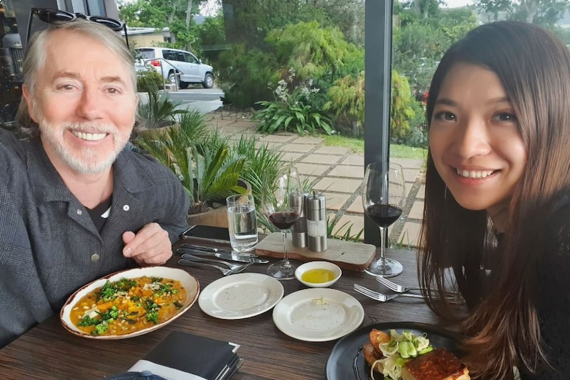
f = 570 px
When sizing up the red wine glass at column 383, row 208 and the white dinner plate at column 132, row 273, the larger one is the white dinner plate.
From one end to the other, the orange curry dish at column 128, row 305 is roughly 7.8 in.
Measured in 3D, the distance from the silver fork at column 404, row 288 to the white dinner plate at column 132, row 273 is 19.5 in.
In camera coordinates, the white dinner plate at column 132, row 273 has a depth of 41.5 in.
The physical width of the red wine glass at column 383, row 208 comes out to 2.7 in.
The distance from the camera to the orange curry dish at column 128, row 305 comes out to 37.4 in.
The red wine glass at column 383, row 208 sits 41.4 in from the camera.
